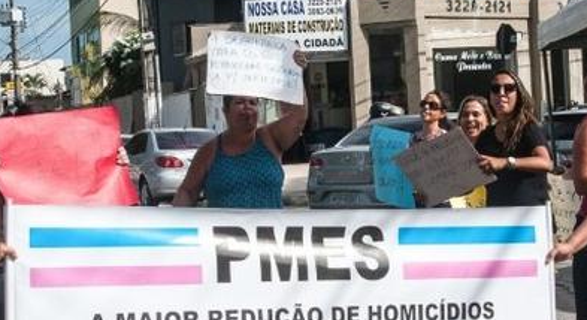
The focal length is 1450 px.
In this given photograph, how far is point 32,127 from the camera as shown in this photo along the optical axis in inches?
255

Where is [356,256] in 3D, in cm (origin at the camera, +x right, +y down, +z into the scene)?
(23, 36, 541)

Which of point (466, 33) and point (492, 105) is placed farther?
point (466, 33)

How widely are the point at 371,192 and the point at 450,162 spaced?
11.3 metres

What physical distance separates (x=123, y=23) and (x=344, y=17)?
20.8 meters

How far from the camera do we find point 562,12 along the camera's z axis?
50.7 ft

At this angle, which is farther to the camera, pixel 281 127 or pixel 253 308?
pixel 281 127

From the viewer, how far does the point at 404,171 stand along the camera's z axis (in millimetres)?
7531

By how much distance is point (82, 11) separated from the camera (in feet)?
242

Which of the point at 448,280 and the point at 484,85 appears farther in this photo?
the point at 484,85

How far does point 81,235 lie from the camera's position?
497 cm

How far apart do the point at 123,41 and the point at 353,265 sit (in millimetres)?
49382

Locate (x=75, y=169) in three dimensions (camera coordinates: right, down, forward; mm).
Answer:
(-984, 43, 6517)

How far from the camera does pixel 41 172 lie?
21.3 ft

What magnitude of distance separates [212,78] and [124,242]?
3.63 ft

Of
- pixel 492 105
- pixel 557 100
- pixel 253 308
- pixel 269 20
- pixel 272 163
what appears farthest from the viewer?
pixel 557 100

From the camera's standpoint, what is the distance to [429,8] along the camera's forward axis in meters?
34.3

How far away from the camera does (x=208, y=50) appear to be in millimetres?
6048

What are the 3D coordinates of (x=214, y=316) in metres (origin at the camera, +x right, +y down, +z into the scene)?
(-0.28, 0.55, 5.14)

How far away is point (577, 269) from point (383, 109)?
15.3 metres

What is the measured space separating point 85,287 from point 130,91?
1836 inches

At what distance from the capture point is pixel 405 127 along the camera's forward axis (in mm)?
18069

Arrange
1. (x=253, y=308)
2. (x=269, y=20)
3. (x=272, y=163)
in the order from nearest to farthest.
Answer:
(x=253, y=308), (x=272, y=163), (x=269, y=20)
